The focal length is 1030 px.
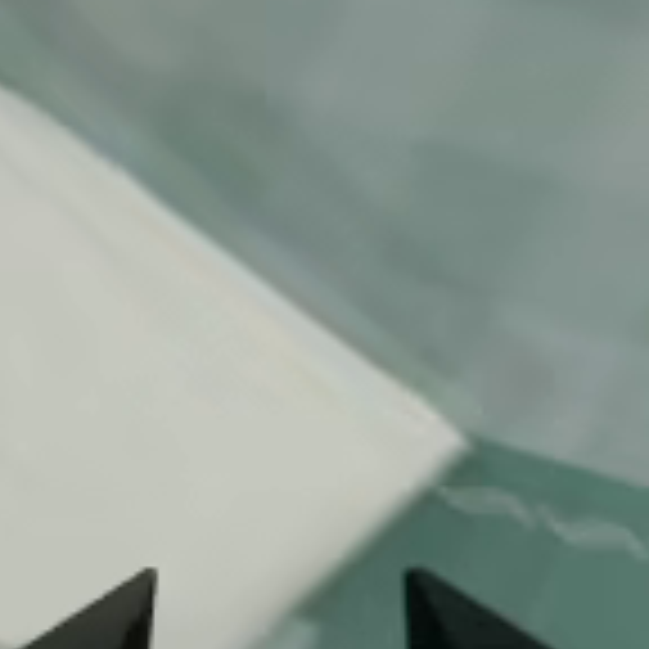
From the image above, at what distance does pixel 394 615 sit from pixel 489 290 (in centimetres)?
11.0

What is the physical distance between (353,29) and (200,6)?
0.148 feet

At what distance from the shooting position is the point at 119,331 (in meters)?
0.324

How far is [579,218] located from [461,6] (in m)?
0.065

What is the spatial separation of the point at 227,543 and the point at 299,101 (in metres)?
0.141

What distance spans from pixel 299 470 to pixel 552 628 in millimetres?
92

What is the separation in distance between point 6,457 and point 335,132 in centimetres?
15.3

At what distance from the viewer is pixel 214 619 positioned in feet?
1.111

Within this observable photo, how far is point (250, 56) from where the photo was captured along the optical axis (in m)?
0.301

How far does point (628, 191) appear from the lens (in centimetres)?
28.6

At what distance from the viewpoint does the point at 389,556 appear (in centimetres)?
32.4

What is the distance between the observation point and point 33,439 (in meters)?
0.337

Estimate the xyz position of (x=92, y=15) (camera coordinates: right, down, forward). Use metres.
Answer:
(-0.068, -0.091, 0.308)

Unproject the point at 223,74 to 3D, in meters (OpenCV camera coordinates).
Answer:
(-0.029, -0.072, 0.303)

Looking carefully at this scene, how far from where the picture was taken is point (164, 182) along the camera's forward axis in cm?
31.3

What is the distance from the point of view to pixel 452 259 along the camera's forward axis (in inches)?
11.82

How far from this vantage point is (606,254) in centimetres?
29.1

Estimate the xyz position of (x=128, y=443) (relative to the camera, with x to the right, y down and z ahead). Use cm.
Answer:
(-6.4, 3.9, 33.1)
